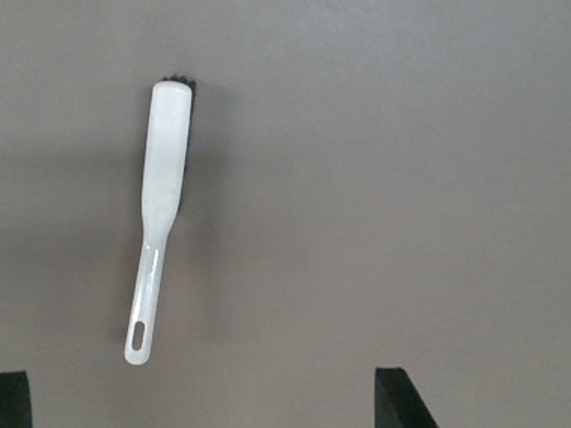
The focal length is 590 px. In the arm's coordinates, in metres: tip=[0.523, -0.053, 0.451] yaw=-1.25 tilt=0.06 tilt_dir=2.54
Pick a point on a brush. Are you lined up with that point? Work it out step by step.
Brush: pixel (172, 95)
Where the gripper would land: (248, 156)
Error right in the image ~ -0.072 m
Error up in the image ~ 0.066 m
Image right, in the arm's axes = (cos(yaw), sin(yaw)) = (cos(-1.25), sin(-1.25)) = (0.315, -0.949)
Image up, in the arm's axes = (-sin(yaw), cos(yaw)) = (0.949, 0.315)
Move = error right * image right + error up * image up = -0.072 * (0.315, -0.949) + 0.066 * (0.949, 0.315) = (0.040, 0.089) m
Target = tip + move = (0.523, -0.053) + (0.040, 0.089) = (0.563, 0.036) m
Length of the move = sqrt(0.040**2 + 0.089**2) = 0.098 m
Lined up (within 0.02 m)? 0.098 >= 0.02, so no
